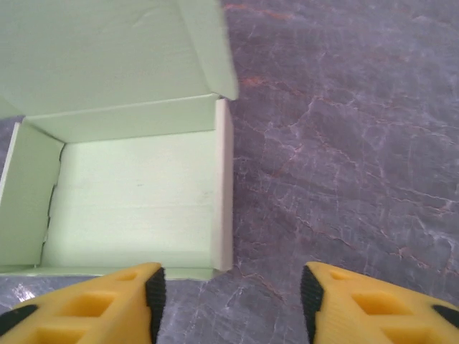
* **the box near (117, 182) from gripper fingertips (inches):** 6.1
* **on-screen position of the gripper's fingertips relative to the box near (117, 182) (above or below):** below
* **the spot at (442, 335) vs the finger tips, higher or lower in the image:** lower
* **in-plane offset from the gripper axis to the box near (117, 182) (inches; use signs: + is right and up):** -3.5, -1.2
